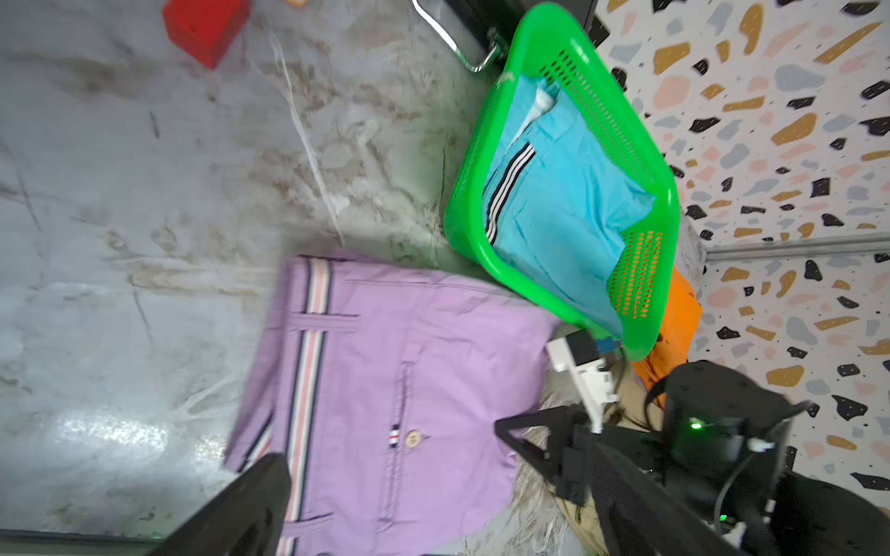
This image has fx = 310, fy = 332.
**Question:** Which way, and how far, should the hand shift sideways to be centered on the cloth near column 400, row 356? Roughly is fine.
**Answer:** 36 millimetres left

**Question:** Please state the horizontal and vertical adjustment that aligns the gripper's axis with the basket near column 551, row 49. Roughly is fine.
**Answer:** 115 millimetres right and 144 millimetres up

**Question:** Work out how far the gripper fingertips are from the pale button. Roughly is fine.
**Answer:** about 213 millimetres

